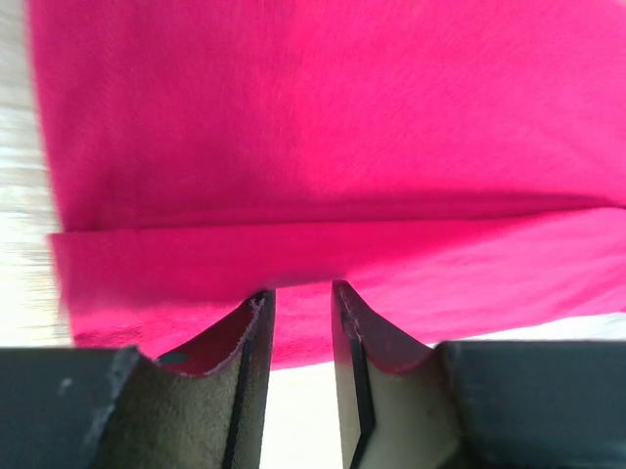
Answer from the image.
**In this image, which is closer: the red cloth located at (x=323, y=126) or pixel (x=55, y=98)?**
pixel (x=55, y=98)

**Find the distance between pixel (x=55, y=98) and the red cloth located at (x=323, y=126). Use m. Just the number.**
0.075

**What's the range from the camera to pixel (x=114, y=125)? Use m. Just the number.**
0.105

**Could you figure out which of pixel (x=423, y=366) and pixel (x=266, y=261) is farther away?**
pixel (x=266, y=261)

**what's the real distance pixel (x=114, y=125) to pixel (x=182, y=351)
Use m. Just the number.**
0.066

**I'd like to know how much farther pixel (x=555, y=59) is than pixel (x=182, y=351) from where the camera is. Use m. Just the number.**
0.065

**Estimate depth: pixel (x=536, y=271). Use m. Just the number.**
0.226

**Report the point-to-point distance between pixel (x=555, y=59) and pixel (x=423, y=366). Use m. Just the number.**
0.152

